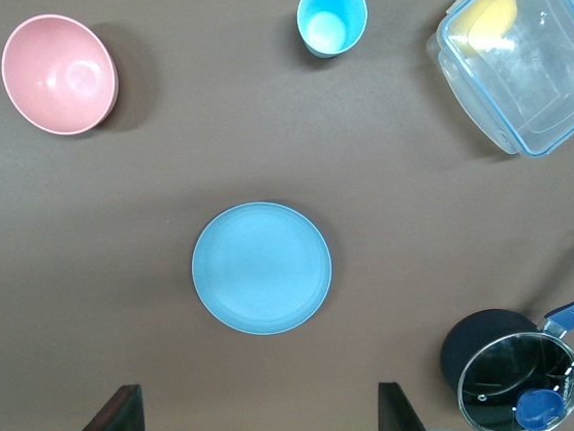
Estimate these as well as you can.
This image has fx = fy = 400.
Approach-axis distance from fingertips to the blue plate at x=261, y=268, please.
16.9 in more.
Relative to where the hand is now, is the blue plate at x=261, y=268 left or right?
My answer: left.
